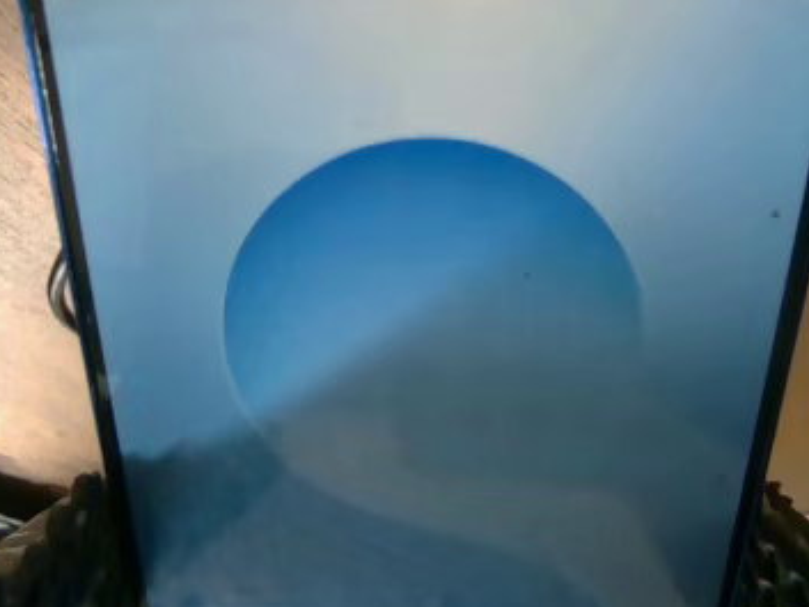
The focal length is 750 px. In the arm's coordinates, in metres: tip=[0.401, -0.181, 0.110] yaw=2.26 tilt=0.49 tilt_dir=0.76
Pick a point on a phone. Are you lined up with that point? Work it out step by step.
Phone: pixel (443, 81)
Going straight down, the gripper lands at: (440, 527)
Error right in the picture ≈ 0.001 m
Error up in the picture ≈ 0.051 m
Picture right, in the arm's axes = (cos(yaw), sin(yaw)) = (cos(2.26), sin(2.26)) = (-0.636, 0.772)
Picture up, in the arm's axes = (-sin(yaw), cos(yaw)) = (-0.772, -0.636)
Move = error right × picture right + error up × picture up = 0.001 × (-0.636, 0.772) + 0.051 × (-0.772, -0.636) = (-0.040, -0.032) m
Target = tip + move = (0.401, -0.181) + (-0.040, -0.032) = (0.361, -0.213) m
Length of the move = √((-0.040)² + (-0.032)²) = 0.051 m
Lined up (within 0.02 m)? 0.051 ≥ 0.02, so no
